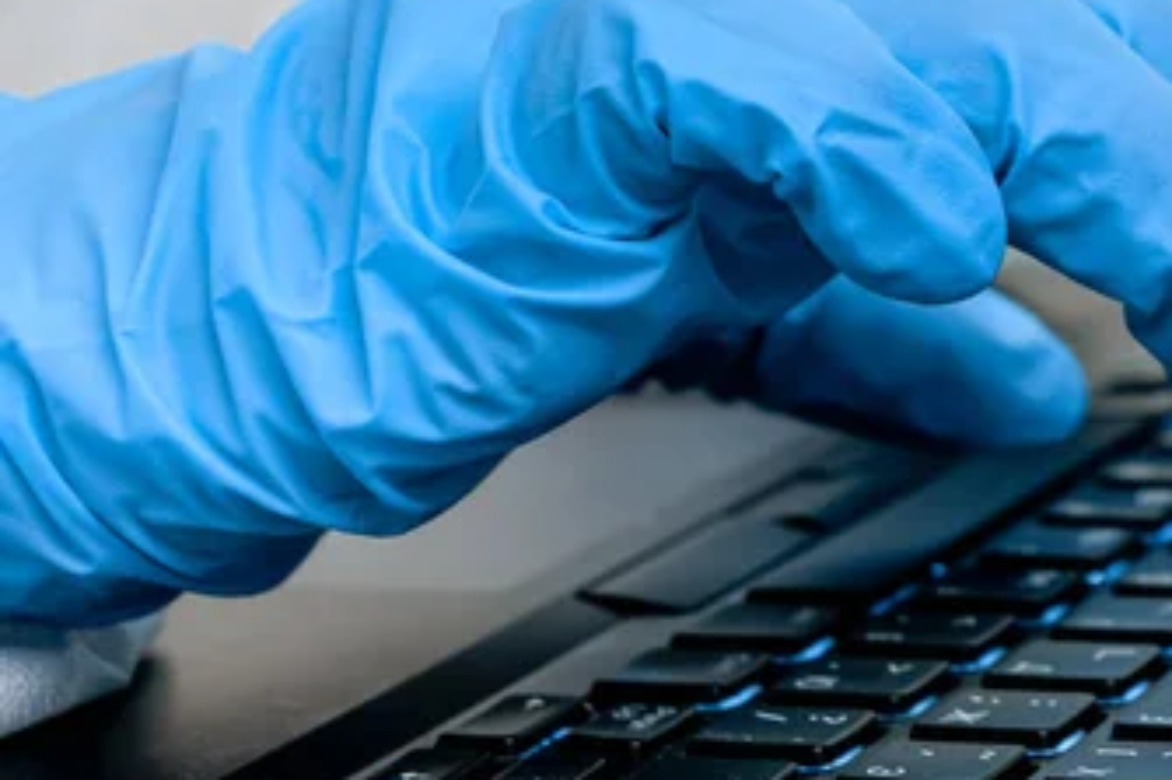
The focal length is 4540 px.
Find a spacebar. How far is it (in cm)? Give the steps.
Pixel: (921, 526)
Edge pixels: (757, 599), (1110, 431)
Size in the image = √((1110 - 757)² + (599 - 431)²) = 391 px
Actual size ≈ 4.5 cm
Depth = focal length · actual size / size in the image = 4540 · 4.5 / 391 = 52.3 cm
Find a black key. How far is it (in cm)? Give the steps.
Pixel: (932, 771)
Edge pixels: (837, 778), (1026, 760)
Size in the image = √((1026 - 837)² + (778 - 760)²) = 190 px
Actual size ≈ 1.8 cm
Depth = focal length · actual size / size in the image = 4540 · 1.8 / 190 = 43.0 cm
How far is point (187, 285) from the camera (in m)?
0.468
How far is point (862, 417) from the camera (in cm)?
55.8
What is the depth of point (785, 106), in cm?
44.0
